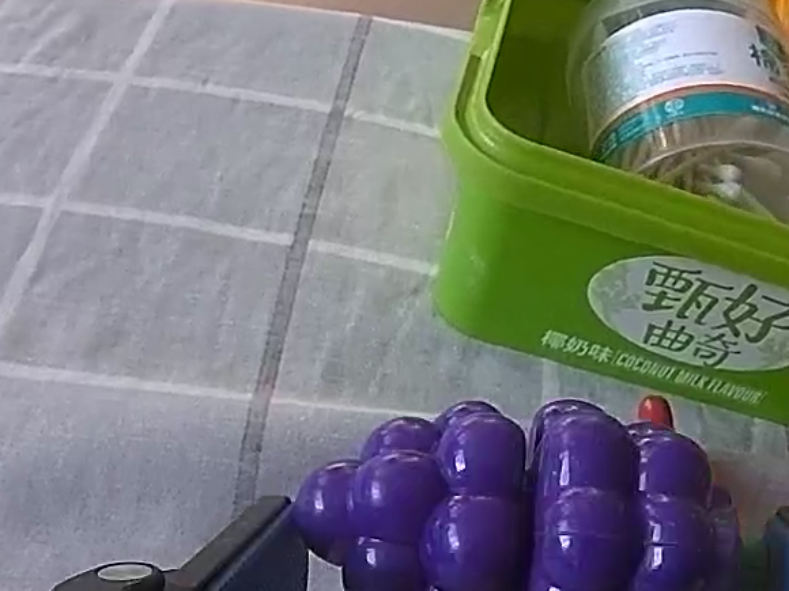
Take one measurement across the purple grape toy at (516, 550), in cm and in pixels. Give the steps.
Actual span: about 5.9 cm
Edge pixels: (314, 553), (738, 547)
Span in pixels = sqrt((738 - 314)^2 + (553 - 547)^2) = 424 px
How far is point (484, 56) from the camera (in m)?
0.24
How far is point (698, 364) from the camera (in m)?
0.26
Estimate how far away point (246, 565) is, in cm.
12.1
